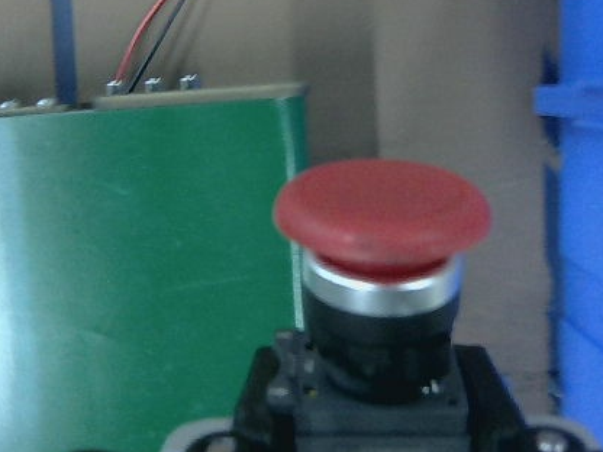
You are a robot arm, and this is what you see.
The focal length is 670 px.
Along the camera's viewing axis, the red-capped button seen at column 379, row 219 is thirteen centimetres out.
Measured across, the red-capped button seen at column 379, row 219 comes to four centimetres.
